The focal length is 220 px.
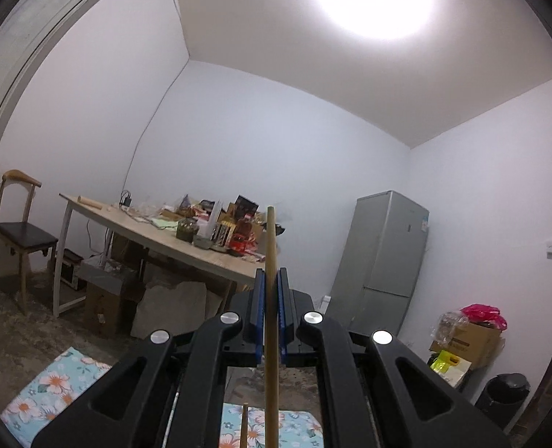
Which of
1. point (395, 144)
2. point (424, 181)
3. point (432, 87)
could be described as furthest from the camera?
point (395, 144)

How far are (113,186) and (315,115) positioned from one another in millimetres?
2453

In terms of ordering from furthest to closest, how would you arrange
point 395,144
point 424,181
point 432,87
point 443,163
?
1. point 395,144
2. point 424,181
3. point 443,163
4. point 432,87

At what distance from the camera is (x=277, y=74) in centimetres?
230.9

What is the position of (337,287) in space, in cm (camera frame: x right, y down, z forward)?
(63.1, 66.0, 219.1)

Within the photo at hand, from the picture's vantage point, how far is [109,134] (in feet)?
4.93

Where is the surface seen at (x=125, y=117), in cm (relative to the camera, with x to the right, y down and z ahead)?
(-146.9, -104.3, 165.0)

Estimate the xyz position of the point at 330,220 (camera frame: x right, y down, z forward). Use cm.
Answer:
(58.5, -3.3, 237.7)

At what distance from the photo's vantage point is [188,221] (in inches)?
47.40

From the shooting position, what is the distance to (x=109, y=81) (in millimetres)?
1163

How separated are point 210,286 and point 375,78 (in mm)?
2578

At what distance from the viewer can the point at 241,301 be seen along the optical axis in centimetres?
9.3

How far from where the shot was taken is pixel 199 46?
78.34 inches

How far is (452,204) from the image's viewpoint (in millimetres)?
1751

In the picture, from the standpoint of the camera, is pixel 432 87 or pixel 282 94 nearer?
pixel 432 87

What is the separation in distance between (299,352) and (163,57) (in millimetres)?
2755

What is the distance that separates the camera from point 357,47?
154.4 centimetres

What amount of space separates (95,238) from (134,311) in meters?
1.04

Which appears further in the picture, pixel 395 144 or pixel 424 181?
pixel 395 144

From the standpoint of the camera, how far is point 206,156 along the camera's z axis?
2.21m

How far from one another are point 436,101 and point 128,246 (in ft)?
10.99

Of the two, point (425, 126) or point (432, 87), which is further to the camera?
point (425, 126)

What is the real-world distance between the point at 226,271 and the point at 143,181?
5.989 ft
